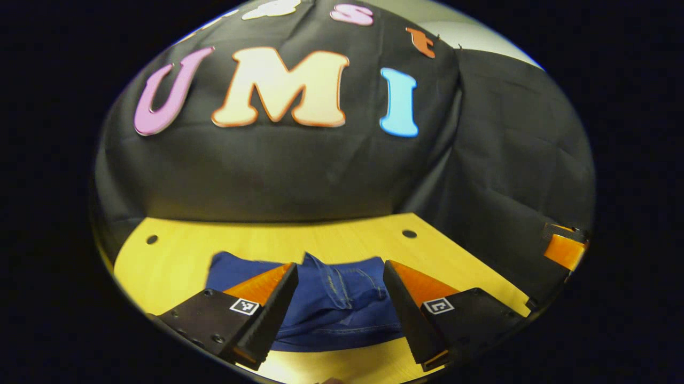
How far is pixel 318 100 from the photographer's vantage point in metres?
0.364

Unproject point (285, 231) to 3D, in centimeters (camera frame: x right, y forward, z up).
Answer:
(-16.5, 46.6, -11.8)

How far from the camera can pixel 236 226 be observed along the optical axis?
0.440 meters

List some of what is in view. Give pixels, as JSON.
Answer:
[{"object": "wooden table", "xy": [176, 250]}, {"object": "jeans", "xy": [342, 304]}]

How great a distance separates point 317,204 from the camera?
0.502m

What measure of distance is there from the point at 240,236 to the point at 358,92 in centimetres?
56.1

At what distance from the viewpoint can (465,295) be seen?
62 mm

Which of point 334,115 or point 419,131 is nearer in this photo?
point 334,115

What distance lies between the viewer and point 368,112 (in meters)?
0.431

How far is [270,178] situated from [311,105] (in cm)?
23.6

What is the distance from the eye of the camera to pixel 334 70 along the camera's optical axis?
336 millimetres

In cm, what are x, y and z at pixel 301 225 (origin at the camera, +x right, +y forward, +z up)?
(-12.6, 50.9, -10.5)

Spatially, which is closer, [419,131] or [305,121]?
[305,121]

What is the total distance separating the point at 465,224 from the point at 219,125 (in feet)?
3.299

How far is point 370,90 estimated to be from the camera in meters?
0.401

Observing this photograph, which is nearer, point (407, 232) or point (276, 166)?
point (276, 166)

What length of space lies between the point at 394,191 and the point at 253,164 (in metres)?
0.470

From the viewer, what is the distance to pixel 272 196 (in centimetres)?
44.0
